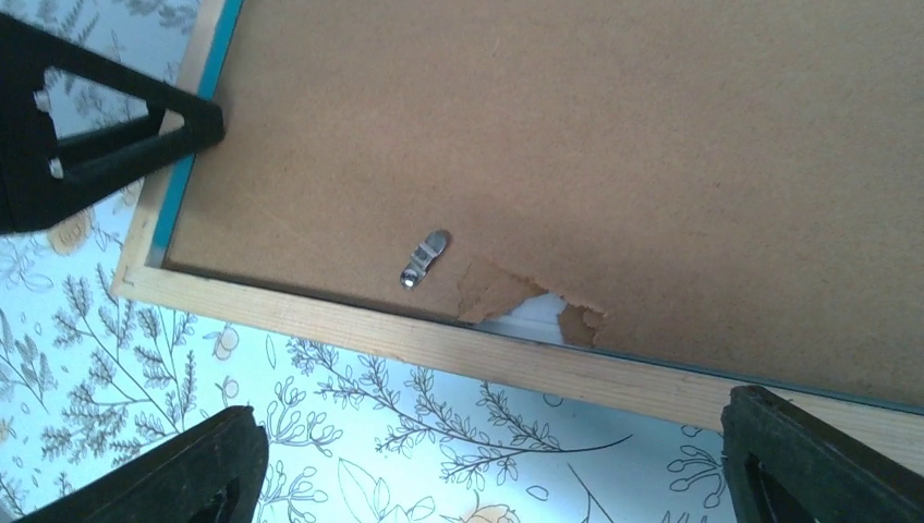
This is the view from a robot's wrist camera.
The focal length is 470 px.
From the fingertips, the nearer of the small metal clip @ (432, 247) and the brown backing board @ (659, 151) is the small metal clip.
